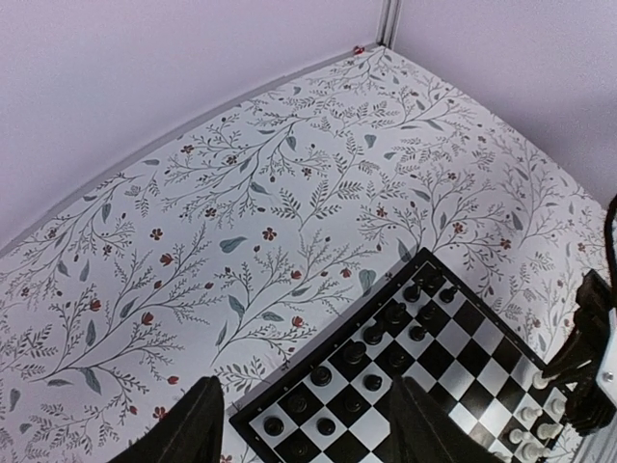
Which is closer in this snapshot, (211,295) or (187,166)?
(211,295)

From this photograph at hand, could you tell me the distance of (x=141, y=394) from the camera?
27.9cm

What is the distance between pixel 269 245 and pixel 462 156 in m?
0.330

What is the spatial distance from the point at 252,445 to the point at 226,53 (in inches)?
20.73

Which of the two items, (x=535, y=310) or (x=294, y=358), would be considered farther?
(x=535, y=310)

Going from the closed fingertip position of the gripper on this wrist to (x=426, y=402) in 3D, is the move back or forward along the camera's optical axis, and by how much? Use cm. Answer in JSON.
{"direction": "back", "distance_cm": 2.1}

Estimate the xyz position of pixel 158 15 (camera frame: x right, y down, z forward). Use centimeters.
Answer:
(-19.6, -28.1, 34.6)

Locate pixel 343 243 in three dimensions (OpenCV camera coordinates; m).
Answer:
(0.044, 0.019, 0.382)

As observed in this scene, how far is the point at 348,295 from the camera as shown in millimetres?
348

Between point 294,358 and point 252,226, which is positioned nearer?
point 294,358

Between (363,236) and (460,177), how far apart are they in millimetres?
189

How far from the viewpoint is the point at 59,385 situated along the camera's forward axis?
0.885ft

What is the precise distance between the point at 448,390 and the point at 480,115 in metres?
0.489

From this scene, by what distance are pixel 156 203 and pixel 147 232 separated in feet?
0.150

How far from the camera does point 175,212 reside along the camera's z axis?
395mm

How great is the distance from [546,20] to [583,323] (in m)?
0.512

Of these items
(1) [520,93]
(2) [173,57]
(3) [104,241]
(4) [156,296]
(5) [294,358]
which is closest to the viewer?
(5) [294,358]

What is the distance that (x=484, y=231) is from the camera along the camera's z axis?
0.398 metres

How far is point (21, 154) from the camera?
32.4cm

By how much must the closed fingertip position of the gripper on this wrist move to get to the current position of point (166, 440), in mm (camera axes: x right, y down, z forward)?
(-31, -5, -36)

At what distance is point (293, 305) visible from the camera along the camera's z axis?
0.340m

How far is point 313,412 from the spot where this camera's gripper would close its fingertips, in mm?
210

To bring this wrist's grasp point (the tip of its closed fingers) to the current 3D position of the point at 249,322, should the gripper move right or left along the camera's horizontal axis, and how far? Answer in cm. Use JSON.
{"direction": "left", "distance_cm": 5.9}

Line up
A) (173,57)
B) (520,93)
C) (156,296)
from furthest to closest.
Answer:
(520,93) > (173,57) > (156,296)

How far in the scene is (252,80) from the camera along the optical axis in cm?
54.3

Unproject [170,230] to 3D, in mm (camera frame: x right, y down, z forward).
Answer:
(-167, 4, 382)

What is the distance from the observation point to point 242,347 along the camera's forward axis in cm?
31.3
